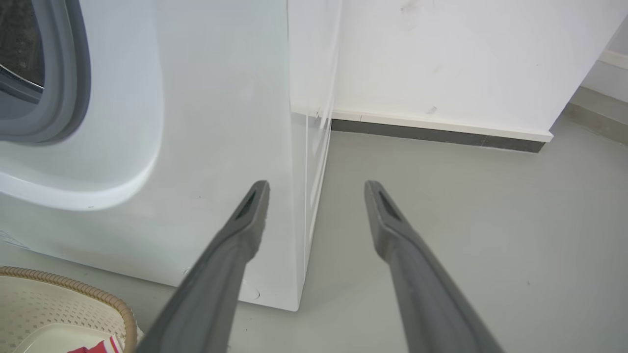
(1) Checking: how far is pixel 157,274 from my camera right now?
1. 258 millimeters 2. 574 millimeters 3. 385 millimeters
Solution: 3
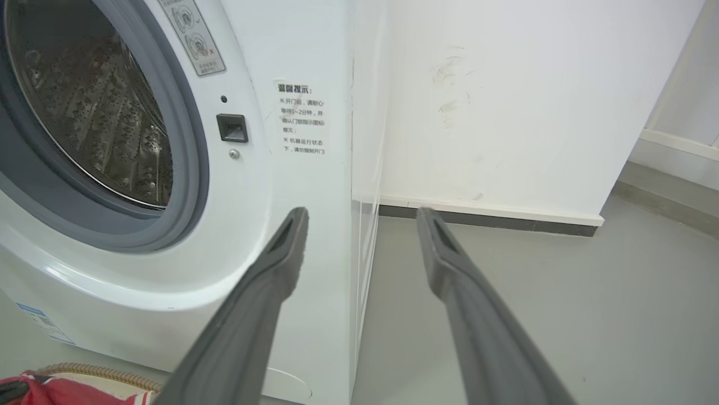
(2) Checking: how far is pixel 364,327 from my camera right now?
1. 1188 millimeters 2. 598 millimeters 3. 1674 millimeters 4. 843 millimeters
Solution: 2
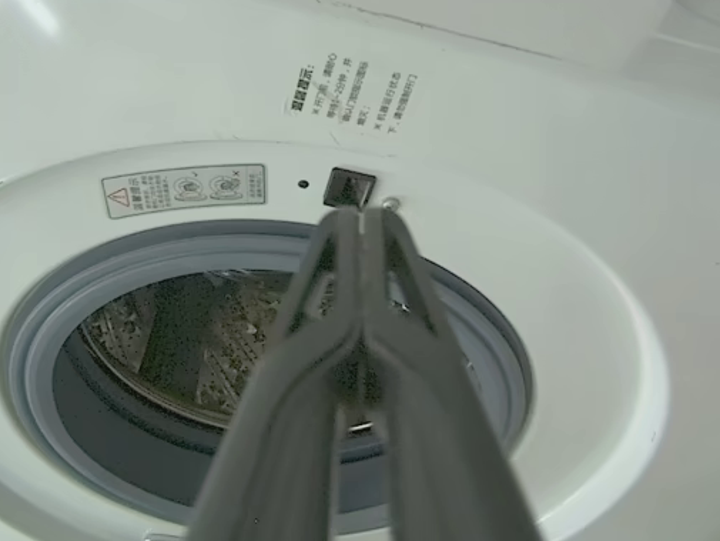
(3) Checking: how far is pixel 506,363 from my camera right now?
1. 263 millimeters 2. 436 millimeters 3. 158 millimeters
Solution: 2
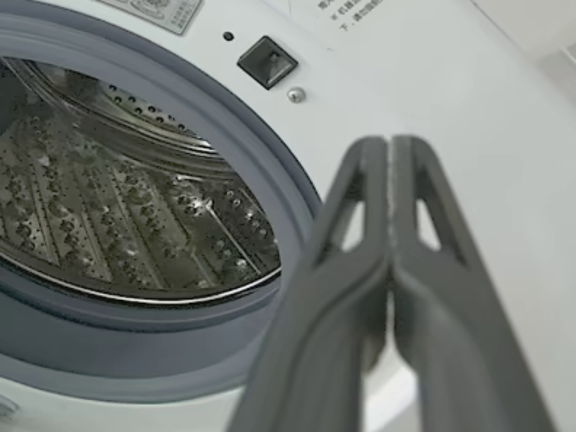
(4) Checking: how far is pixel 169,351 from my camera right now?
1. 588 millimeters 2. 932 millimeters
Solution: 1
